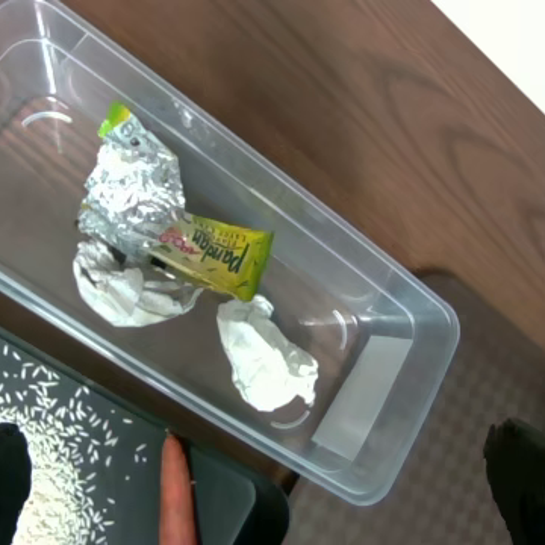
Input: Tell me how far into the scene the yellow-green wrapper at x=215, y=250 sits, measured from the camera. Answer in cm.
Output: Approximately 32.2 cm
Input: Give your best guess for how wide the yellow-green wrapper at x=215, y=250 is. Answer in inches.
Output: Approximately 2.7 in
